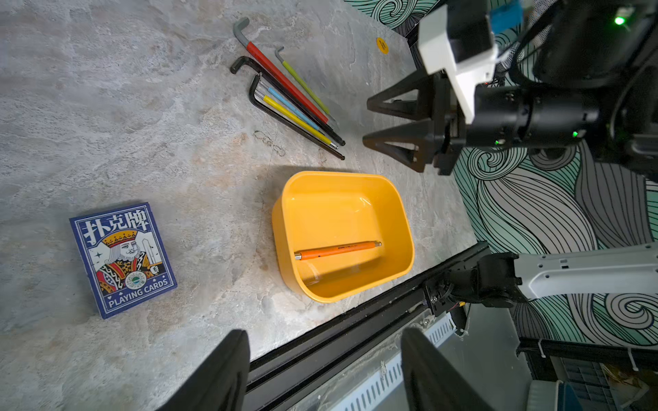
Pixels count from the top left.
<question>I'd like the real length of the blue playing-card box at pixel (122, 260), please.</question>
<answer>approximately 8.9 centimetres</answer>
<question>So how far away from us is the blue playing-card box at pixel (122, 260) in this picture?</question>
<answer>approximately 21.8 centimetres</answer>
